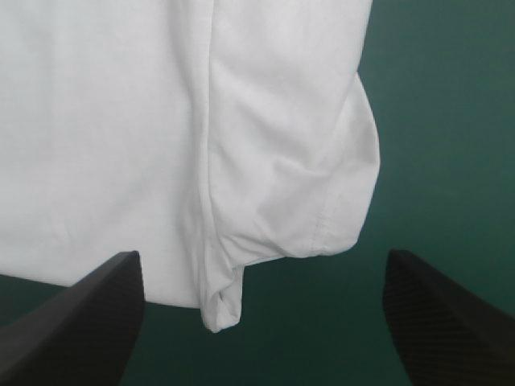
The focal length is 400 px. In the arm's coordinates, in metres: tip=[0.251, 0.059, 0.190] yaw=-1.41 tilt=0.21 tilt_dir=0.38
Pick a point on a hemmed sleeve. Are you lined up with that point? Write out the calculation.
Hemmed sleeve: pixel (292, 148)
Going straight down, the gripper lands at: (267, 203)
Error right in the image ~ 0.013 m
Error up in the image ~ 0.030 m
Image right, in the arm's axes = (cos(yaw), sin(yaw)) = (cos(-1.41), sin(-1.41)) = (0.160, -0.987)
Image up, in the arm's axes = (-sin(yaw), cos(yaw)) = (0.987, 0.160)
Move = error right * image right + error up * image up = 0.013 * (0.160, -0.987) + 0.030 * (0.987, 0.160) = (0.032, -0.008) m
Goal = tip + move = (0.251, 0.059) + (0.032, -0.008) = (0.283, 0.051) m
Length of the move = sqrt(0.032**2 + (-0.008)**2) = 0.033 m
Lined up (within 0.02 m)? 0.033 >= 0.02, so no
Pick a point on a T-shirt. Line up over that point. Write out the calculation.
T-shirt: pixel (197, 134)
Going straight down, the gripper lands at: (267, 203)
Error right in the image ~ -0.040 m
Error up in the image ~ 0.037 m
Image right, in the arm's axes = (cos(yaw), sin(yaw)) = (cos(-1.41), sin(-1.41)) = (0.160, -0.987)
Image up, in the arm's axes = (-sin(yaw), cos(yaw)) = (0.987, 0.160)
Move = error right * image right + error up * image up = -0.040 * (0.160, -0.987) + 0.037 * (0.987, 0.160) = (0.030, 0.045) m
Goal = tip + move = (0.251, 0.059) + (0.030, 0.045) = (0.281, 0.104) m
Length of the move = sqrt(0.030**2 + 0.045**2) = 0.054 m
Lined up before the move (within 0.02 m)? 0.054 >= 0.02, so no
